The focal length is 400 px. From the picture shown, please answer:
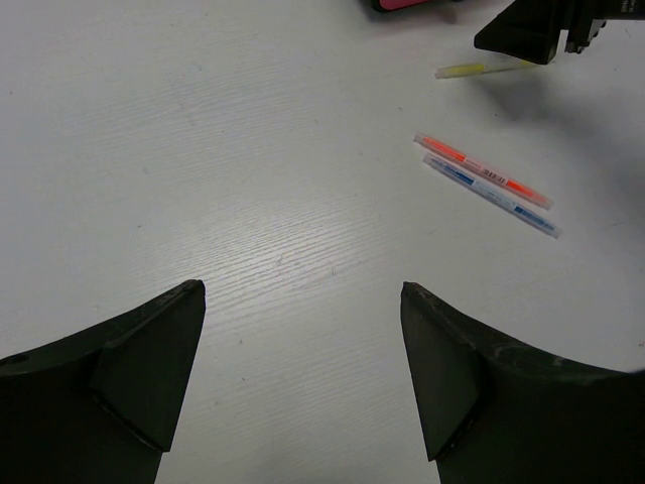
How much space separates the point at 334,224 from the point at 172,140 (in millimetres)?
168

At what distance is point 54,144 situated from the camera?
349 millimetres

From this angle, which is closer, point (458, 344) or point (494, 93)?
point (458, 344)

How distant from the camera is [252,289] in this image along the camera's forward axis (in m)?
0.34

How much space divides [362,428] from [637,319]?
287 mm

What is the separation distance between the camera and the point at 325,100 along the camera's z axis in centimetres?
39.7

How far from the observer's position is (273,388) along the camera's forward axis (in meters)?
0.32

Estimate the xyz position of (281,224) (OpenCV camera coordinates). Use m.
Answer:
(-0.030, -0.019, 0.356)

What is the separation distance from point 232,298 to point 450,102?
0.30 metres

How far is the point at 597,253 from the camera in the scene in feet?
1.27

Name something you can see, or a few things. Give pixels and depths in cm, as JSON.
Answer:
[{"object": "blue pen", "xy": [492, 196], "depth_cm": 38.5}, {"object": "thin yellow stick", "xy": [472, 70], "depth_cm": 43.0}, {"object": "orange pen", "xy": [484, 171], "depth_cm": 39.4}]

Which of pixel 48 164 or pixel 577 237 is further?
pixel 577 237

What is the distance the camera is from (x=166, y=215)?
0.34 meters

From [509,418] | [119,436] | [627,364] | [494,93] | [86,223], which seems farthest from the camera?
[494,93]

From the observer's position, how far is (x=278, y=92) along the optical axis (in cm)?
39.3

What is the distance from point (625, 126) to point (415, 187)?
0.875ft

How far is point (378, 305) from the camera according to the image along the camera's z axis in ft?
1.14

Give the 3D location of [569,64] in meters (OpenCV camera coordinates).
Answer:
(0.295, -0.211, 0.453)
